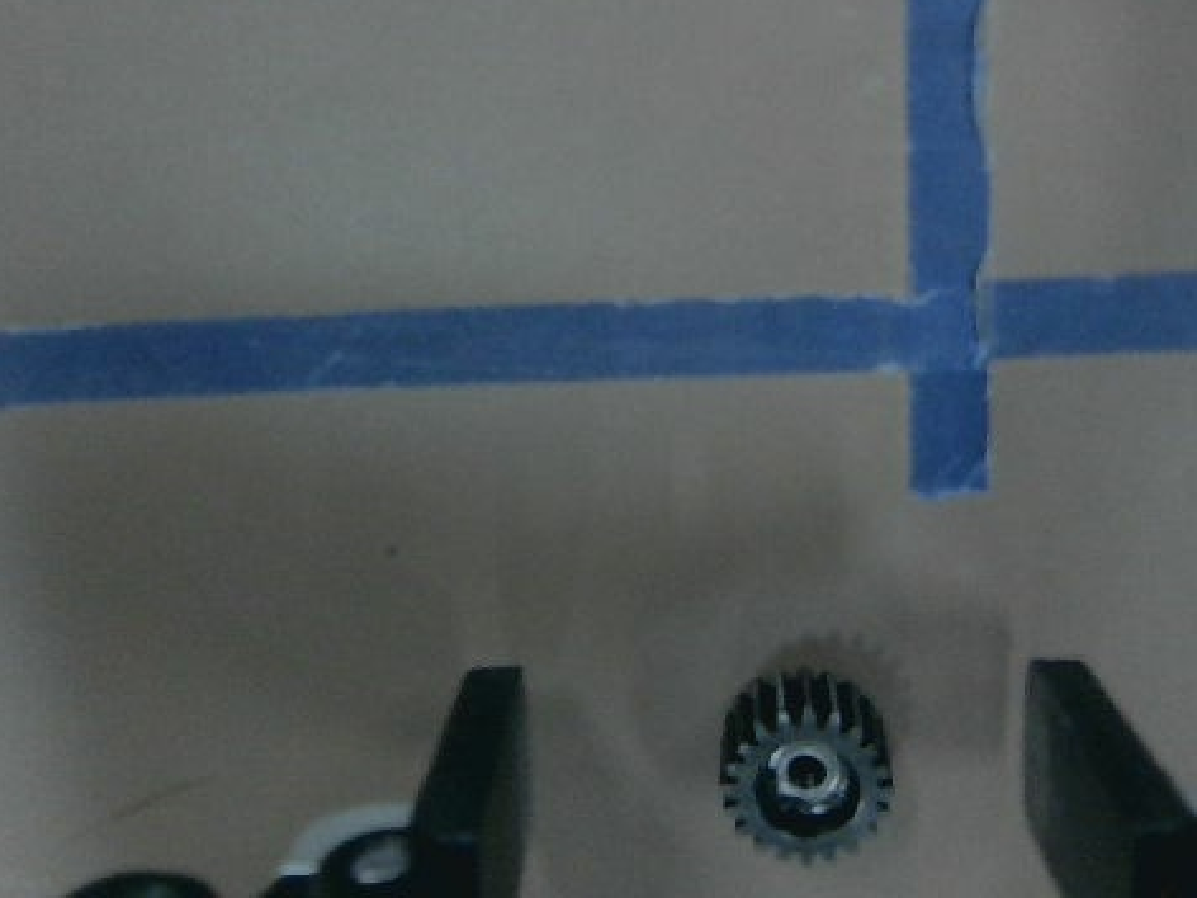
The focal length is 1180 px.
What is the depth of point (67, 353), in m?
0.151
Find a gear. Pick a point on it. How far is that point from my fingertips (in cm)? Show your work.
Where the fingertips would meet: pixel (772, 715), depth ≈ 16.0 cm
Gear: pixel (807, 785), depth ≈ 15.3 cm
Forward = object depth - fingertip depth = 15.3 - 16.0 = -0.7 cm
Right of the fingertips ≈ 0.4 cm
Down from the fingertips ≈ 0.6 cm
Total distance = sqrt(forward^2 + right^2 + down^2) = sqrt((-0.7)^2 + 0.4^2 + 0.6^2) = 1.0 cm
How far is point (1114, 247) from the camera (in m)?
0.145
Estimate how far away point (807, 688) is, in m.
0.153
